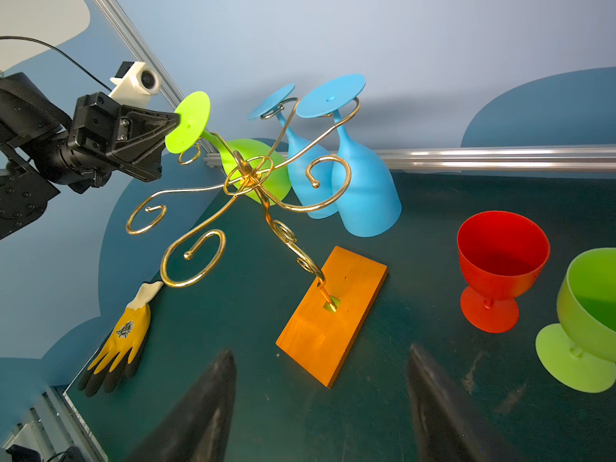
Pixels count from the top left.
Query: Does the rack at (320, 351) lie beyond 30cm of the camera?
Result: yes
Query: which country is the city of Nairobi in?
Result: Kenya
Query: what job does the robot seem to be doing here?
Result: hanging goblets on a rack, or taking them off
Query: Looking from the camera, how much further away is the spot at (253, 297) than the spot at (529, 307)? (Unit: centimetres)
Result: 21.3cm
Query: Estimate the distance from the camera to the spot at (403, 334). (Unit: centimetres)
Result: 42.9cm
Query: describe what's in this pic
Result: A black robot gripper is at a green goblet on a gold wire rack with a wooden base, with two blue goblets also hanging on it, red and green goblets standing on the dark table, and a work glove off to the left.
